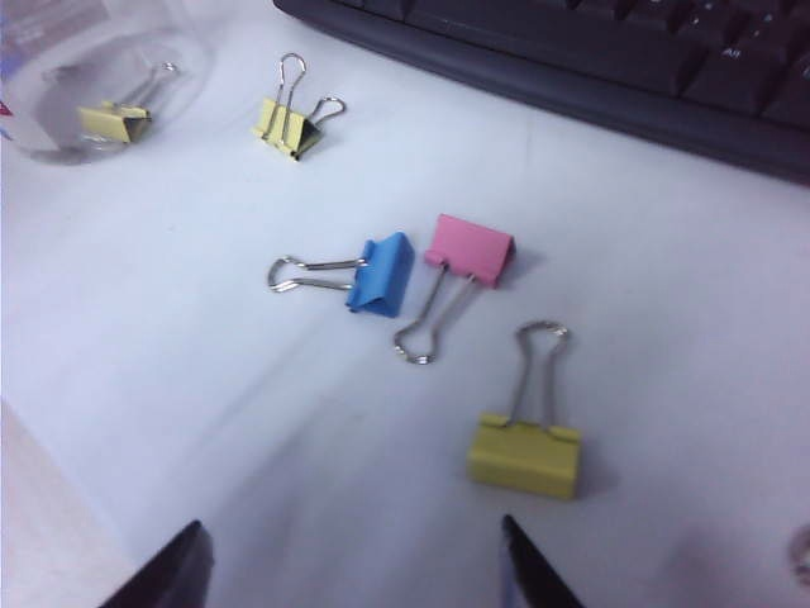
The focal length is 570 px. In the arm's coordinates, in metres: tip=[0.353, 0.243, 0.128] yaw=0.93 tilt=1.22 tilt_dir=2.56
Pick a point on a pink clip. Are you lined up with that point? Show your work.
Pink clip: pixel (473, 250)
Spot straight below the gripper: (407, 593)
Gap right in the picture ≈ 0.021 m
Gap up in the picture ≈ 0.093 m
Picture right, in the arm's axes = (cos(yaw), sin(yaw)) = (cos(0.93), sin(0.93)) = (0.598, 0.802)
Picture up, in the arm's axes = (-sin(yaw), cos(yaw)) = (-0.802, 0.598)
Move = gap right · picture right + gap up · picture up = 0.021 · (0.598, 0.802) + 0.093 · (-0.802, 0.598) = (-0.062, 0.072) m
New position = tip + move = (0.353, 0.243) + (-0.062, 0.072) = (0.291, 0.315) m
Length of the move = √((-0.062)² + 0.072²) = 0.095 m
Lined up (within 0.02 m)? 0.095 ≥ 0.02, so no
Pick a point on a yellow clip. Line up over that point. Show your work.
Yellow clip: pixel (114, 120)
Spot straight below the gripper: (407, 593)
Gap right in the picture ≈ -0.127 m
Gap up in the picture ≈ 0.180 m
Picture right, in the arm's axes = (cos(yaw), sin(yaw)) = (cos(0.93), sin(0.93)) = (0.598, 0.802)
Picture up, in the arm's axes = (-sin(yaw), cos(yaw)) = (-0.802, 0.598)
Move = gap right · picture right + gap up · picture up = -0.127 · (0.598, 0.802) + 0.180 · (-0.802, 0.598) = (-0.220, 0.006) m
New position = tip + move = (0.353, 0.243) + (-0.220, 0.006) = (0.133, 0.249) m
Length of the move = √((-0.220)² + 0.006²) = 0.220 m
Already lined up (within 0.02 m)? 0.220 ≥ 0.02, so no
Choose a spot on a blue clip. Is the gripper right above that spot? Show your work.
Blue clip: pixel (384, 266)
Spot straight below the gripper: (407, 593)
Gap right in the picture ≈ -0.007 m
Gap up in the picture ≈ 0.090 m
Picture right, in the arm's axes = (cos(yaw), sin(yaw)) = (cos(0.93), sin(0.93)) = (0.598, 0.802)
Picture up, in the arm's axes = (-sin(yaw), cos(yaw)) = (-0.802, 0.598)
Move = gap right · picture right + gap up · picture up = -0.007 · (0.598, 0.802) + 0.090 · (-0.802, 0.598) = (-0.076, 0.048) m
New position = tip + move = (0.353, 0.243) + (-0.076, 0.048) = (0.277, 0.291) m
Length of the move = √((-0.076)² + 0.048²) = 0.090 m
Lined up (within 0.02 m)? 0.090 ≥ 0.02, so no
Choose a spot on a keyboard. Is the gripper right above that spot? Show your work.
Keyboard: pixel (706, 76)
Spot straight below the gripper: (407, 593)
Gap right in the picture ≈ 0.098 m
Gap up in the picture ≈ 0.140 m
Picture right, in the arm's axes = (cos(yaw), sin(yaw)) = (cos(0.93), sin(0.93)) = (0.598, 0.802)
Picture up, in the arm's axes = (-sin(yaw), cos(yaw)) = (-0.802, 0.598)
Move = gap right · picture right + gap up · picture up = 0.098 · (0.598, 0.802) + 0.140 · (-0.802, 0.598) = (-0.054, 0.162) m
New position = tip + move = (0.353, 0.243) + (-0.054, 0.162) = (0.299, 0.405) m
Length of the move = √((-0.054)² + 0.162²) = 0.171 m
Lined up (within 0.02 m)? 0.171 ≥ 0.02, so no
